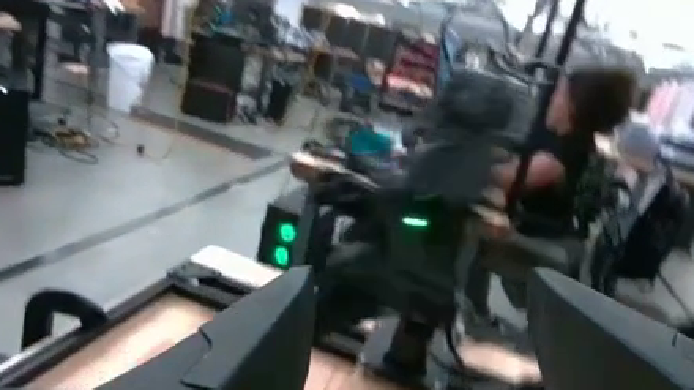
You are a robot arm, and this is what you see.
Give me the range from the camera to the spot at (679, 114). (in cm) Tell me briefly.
In this image, the depth of the spot at (679, 114) is roughly 366 cm.
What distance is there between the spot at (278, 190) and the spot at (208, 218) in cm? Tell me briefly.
Measured in 3D, the distance from the spot at (278, 190) to the spot at (208, 218) is 94 cm.
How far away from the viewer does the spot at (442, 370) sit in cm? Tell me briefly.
The estimated depth of the spot at (442, 370) from the camera is 70 cm.
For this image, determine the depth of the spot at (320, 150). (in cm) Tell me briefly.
The camera sees the spot at (320, 150) at a depth of 197 cm.
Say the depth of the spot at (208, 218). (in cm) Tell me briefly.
The estimated depth of the spot at (208, 218) from the camera is 332 cm.
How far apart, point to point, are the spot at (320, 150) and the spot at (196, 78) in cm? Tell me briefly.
The 3D distance between the spot at (320, 150) and the spot at (196, 78) comes to 391 cm.
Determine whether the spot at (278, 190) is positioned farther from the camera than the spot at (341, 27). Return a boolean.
false
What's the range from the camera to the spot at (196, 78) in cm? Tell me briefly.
Looking through the camera, the spot at (196, 78) is about 544 cm away.
